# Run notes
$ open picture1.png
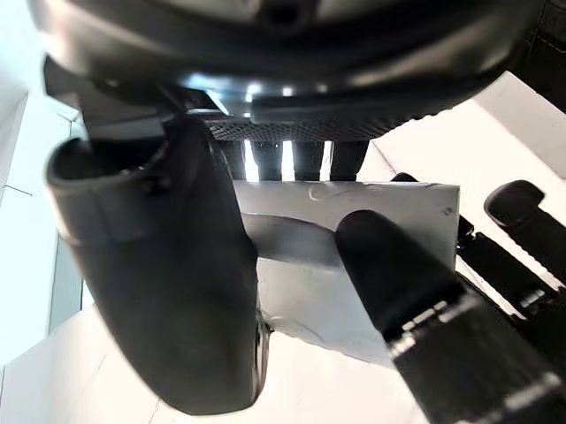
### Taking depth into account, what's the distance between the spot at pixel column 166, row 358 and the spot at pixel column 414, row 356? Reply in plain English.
Approximately 5.7 cm.

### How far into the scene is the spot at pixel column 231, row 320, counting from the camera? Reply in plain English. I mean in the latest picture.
I'd say 6.6 cm.

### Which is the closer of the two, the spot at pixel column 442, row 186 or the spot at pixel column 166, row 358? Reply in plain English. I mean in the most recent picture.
Going with the spot at pixel column 166, row 358.

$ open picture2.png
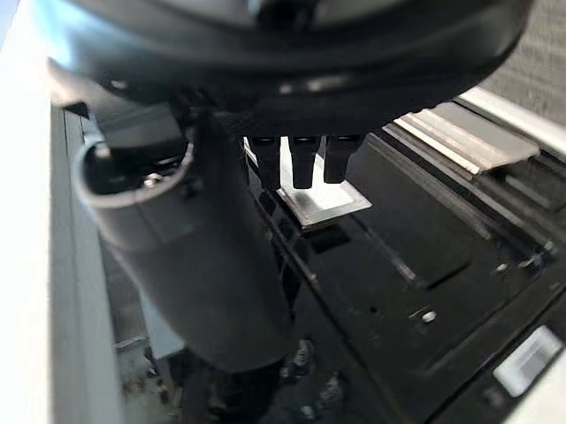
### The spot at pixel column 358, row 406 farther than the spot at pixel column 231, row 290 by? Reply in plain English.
It's 6.6 cm deeper.

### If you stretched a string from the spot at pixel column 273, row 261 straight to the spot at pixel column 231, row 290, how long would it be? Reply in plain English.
About 1.3 cm, straight-line.

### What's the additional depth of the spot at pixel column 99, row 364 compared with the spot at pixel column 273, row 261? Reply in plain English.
Something like 3.0 cm.

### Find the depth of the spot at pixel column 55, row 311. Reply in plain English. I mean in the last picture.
Somewhere near 9.5 cm.

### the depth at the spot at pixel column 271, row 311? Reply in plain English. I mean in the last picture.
About 6.5 cm from the camera.

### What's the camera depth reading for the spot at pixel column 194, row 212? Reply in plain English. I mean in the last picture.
I'd say 5.0 cm.

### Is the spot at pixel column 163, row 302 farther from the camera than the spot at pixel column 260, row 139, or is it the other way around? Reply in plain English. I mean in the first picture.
The spot at pixel column 260, row 139 is farther.

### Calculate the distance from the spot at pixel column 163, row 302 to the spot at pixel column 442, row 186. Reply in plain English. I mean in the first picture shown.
Straight line: 9.0 cm.

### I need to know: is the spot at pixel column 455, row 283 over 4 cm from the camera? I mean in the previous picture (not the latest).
yes

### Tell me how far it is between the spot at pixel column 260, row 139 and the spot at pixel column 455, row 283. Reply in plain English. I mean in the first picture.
I'd say 6.9 cm.

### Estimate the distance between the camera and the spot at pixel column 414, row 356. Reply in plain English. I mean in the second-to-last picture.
About 6.1 cm from the camera.

